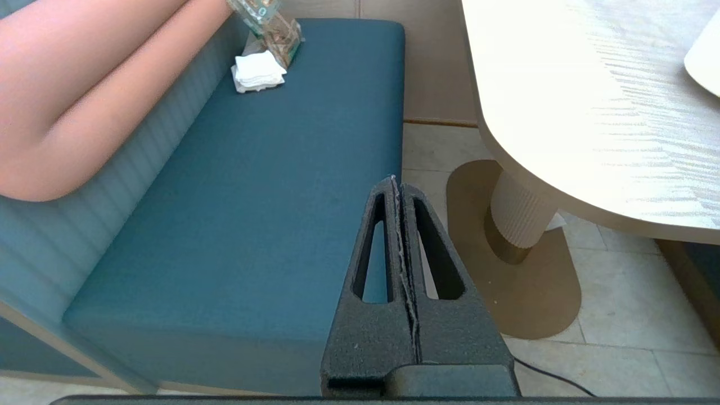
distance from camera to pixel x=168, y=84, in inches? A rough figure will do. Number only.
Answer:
29
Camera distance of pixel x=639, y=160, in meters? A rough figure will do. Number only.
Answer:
0.38
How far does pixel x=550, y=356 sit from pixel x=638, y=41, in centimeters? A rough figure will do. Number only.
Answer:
79
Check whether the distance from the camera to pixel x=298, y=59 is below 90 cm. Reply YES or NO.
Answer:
NO
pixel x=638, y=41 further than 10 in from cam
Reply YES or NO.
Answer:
YES
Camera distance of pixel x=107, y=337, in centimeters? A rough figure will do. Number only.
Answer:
64
